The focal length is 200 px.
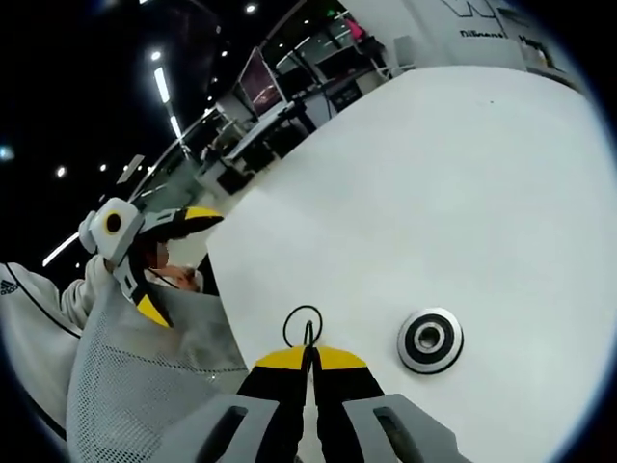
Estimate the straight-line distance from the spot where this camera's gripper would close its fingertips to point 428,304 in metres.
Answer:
0.083

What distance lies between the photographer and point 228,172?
3.522 m

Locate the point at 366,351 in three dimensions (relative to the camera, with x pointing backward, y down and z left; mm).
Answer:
(-131, 78, -41)

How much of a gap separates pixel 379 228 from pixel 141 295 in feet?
0.862

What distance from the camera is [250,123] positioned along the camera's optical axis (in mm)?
4220

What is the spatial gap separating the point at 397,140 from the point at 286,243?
0.797 feet

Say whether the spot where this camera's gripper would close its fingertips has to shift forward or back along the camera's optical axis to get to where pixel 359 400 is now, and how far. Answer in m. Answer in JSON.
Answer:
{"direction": "back", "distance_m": 0.074}

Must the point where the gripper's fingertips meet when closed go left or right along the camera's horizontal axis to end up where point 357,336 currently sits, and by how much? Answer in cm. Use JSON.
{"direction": "right", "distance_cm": 3.1}

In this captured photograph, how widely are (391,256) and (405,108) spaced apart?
15.38 inches

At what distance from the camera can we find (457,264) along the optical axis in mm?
128

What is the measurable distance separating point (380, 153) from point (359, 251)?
0.182 m

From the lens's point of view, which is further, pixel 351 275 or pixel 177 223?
pixel 177 223

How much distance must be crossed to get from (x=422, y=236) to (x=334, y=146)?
0.317 m

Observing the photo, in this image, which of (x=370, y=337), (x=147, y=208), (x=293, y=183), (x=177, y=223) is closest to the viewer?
(x=370, y=337)

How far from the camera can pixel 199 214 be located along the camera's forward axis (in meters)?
0.209

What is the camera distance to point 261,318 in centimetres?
21.2

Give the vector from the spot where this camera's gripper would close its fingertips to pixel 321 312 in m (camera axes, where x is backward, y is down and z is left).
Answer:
(-0.050, -0.002, -0.005)

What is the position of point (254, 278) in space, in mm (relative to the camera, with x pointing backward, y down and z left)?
(-267, 45, 77)

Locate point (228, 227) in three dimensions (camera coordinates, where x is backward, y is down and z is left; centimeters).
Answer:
(-44.8, -4.1, 19.2)

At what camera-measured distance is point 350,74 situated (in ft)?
5.330

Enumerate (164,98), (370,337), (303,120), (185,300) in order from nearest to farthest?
(370,337)
(185,300)
(303,120)
(164,98)

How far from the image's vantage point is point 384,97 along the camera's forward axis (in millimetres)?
468

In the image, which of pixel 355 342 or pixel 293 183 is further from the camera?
pixel 293 183

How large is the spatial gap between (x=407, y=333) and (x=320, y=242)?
14.8 centimetres

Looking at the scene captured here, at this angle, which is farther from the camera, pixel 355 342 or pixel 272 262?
pixel 272 262

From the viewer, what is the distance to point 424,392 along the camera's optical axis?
0.293 ft

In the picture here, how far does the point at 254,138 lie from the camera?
0.533m
